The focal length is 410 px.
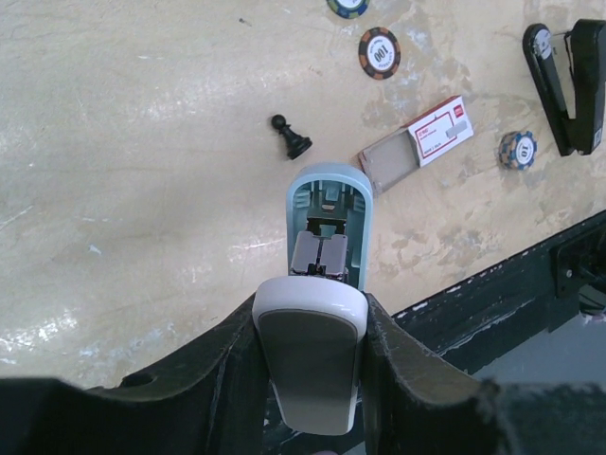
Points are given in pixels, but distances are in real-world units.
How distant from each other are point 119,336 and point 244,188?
0.433 feet

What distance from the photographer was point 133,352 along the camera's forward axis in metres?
0.289

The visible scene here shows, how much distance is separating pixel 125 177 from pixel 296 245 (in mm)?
189

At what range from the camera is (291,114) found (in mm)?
305

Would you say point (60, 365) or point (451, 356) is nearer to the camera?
point (60, 365)

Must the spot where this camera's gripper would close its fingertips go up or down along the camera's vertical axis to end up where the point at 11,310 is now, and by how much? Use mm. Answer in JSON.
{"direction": "down", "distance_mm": 24}

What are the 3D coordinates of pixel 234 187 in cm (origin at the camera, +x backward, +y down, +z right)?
(-29.7, -2.9, -4.8)

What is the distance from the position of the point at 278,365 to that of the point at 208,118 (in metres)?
0.208

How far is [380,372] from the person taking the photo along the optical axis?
0.280ft

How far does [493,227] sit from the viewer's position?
422mm

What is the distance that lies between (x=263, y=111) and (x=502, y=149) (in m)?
0.254

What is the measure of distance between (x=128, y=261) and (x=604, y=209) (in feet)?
1.874

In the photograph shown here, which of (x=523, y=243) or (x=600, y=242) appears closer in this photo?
(x=523, y=243)

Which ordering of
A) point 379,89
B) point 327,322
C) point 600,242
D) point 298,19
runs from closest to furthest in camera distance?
point 327,322 < point 298,19 < point 379,89 < point 600,242

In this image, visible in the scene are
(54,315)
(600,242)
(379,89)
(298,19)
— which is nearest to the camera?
(54,315)

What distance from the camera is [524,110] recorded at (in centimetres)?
40.9

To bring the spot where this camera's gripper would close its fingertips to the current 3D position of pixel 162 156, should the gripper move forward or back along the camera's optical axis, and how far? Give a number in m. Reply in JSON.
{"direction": "forward", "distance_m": 0.126}

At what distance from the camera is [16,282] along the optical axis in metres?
0.254

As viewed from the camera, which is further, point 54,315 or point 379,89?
point 379,89

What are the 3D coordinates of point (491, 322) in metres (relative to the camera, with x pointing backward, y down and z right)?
(-0.440, 0.107, 0.213)

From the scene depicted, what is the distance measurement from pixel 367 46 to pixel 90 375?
1.019 ft

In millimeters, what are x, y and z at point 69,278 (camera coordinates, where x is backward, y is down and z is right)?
(-265, 32, -145)

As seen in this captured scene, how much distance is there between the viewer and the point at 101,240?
269mm

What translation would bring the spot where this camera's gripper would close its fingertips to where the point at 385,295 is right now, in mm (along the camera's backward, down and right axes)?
(-227, 38, 73)

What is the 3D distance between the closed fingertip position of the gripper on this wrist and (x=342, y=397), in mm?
38

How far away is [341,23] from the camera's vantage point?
0.308 meters

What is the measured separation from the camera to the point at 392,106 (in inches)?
13.41
